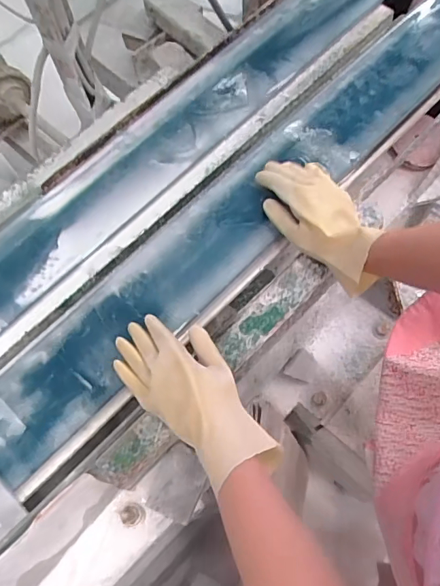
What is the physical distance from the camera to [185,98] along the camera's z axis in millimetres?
680

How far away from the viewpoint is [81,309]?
0.553 metres

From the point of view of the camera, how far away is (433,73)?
67.1cm

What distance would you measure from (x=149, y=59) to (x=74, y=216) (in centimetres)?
53.6

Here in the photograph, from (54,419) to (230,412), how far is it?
0.721ft

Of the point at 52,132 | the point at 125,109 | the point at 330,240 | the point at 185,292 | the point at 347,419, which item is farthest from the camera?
the point at 52,132

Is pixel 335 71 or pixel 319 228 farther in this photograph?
pixel 335 71

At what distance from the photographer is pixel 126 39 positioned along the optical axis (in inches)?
40.84

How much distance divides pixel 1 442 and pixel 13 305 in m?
0.164

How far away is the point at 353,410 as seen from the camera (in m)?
0.820

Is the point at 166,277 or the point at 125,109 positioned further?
the point at 125,109

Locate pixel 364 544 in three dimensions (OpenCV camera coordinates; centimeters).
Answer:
(35.1, 61.4, 101.0)

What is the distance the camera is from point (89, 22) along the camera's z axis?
3.697 feet

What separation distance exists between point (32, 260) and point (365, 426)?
2.050ft

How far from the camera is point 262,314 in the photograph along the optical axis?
532 millimetres

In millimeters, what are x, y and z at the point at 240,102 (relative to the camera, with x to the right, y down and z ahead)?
(32, -253, 668)

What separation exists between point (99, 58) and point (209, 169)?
2.103 ft

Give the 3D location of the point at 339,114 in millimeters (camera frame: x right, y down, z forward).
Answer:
(166, -235, 651)

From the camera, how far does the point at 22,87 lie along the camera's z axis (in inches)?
51.15

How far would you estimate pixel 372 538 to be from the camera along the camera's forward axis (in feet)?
3.314

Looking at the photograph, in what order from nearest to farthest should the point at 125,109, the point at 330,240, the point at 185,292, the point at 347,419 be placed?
1. the point at 330,240
2. the point at 185,292
3. the point at 125,109
4. the point at 347,419

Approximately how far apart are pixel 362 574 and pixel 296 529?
2.957ft

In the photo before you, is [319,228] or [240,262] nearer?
[319,228]
